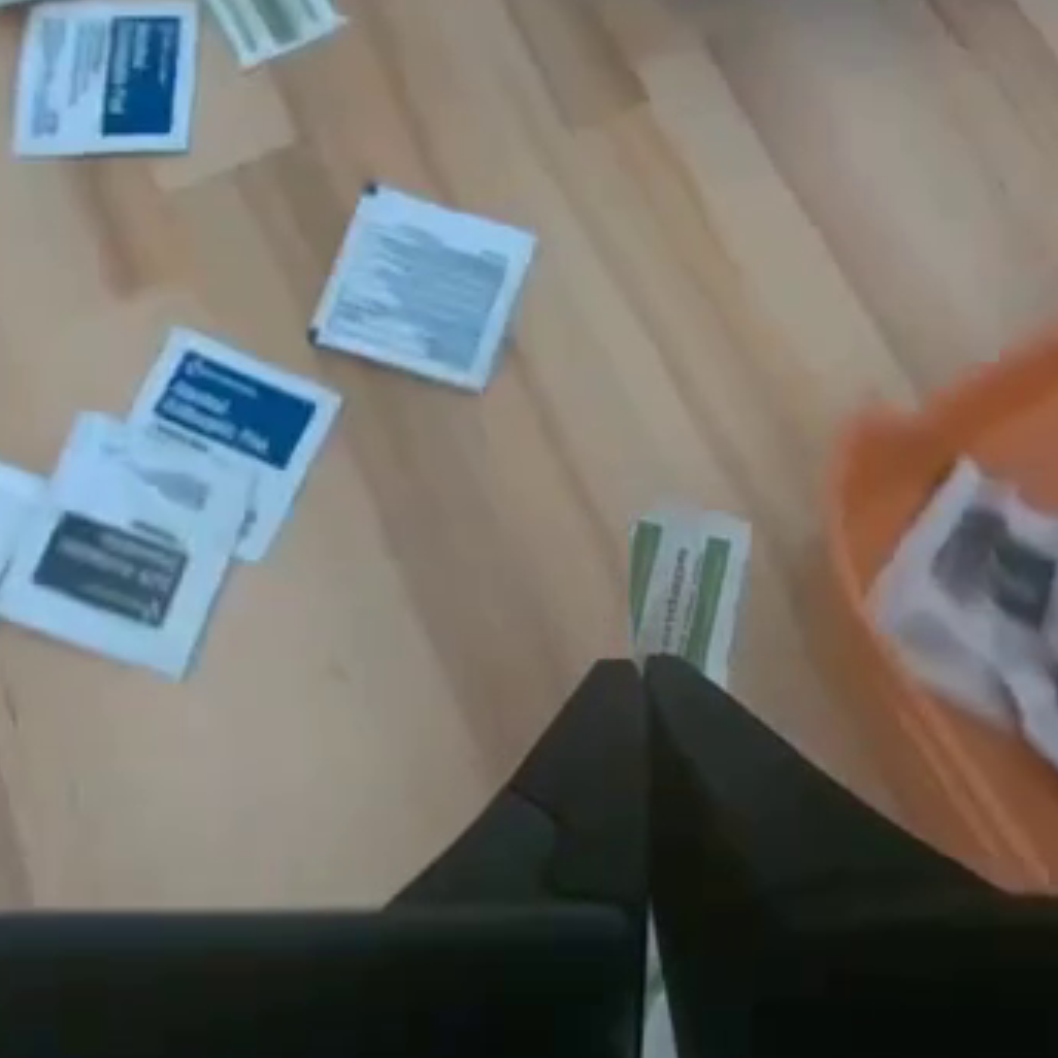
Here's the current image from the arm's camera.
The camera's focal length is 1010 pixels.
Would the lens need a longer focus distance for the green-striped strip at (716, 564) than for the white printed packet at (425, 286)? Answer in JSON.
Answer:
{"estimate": "no"}
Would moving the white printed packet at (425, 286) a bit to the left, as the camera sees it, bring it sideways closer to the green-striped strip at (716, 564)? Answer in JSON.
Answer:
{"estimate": "no"}
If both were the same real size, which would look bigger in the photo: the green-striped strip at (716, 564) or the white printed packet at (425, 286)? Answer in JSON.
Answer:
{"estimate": "the green-striped strip"}
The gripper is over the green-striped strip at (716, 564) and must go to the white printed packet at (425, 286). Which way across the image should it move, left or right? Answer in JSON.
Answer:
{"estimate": "left"}
